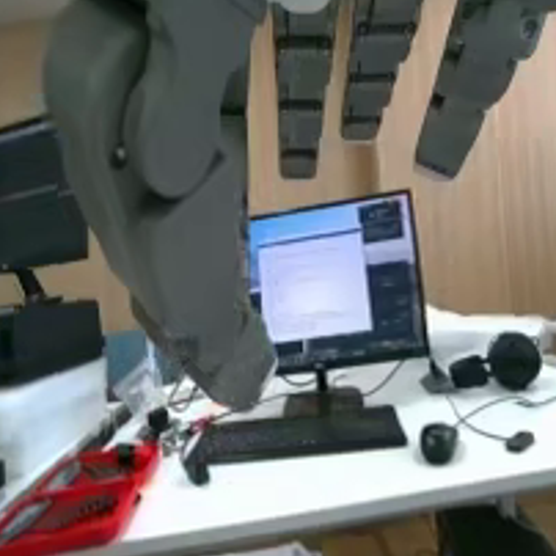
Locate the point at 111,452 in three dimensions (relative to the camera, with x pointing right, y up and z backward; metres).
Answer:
(-0.353, -0.279, -0.803)

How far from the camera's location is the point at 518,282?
2.633m

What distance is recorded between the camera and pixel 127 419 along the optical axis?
1.258 meters

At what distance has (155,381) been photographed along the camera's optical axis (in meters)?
1.034

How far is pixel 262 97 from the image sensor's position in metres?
2.639

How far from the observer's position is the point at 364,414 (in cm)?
84.7

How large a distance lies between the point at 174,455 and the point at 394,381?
622 mm

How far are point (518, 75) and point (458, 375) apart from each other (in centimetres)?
242.7

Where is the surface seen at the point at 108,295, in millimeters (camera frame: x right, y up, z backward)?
(-1187, -94, -2651)

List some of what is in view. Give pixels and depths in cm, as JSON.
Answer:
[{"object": "monitor", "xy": [315, 284], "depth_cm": 97.8}]

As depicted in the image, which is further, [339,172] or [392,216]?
[339,172]

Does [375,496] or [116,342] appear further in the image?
[116,342]

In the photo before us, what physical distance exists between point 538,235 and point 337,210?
2.372 m

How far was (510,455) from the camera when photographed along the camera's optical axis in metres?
0.636

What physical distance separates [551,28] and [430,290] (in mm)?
1683

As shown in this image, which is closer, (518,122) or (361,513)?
(361,513)

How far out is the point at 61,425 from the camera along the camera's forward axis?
96.2 centimetres

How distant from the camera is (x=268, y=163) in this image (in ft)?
8.653
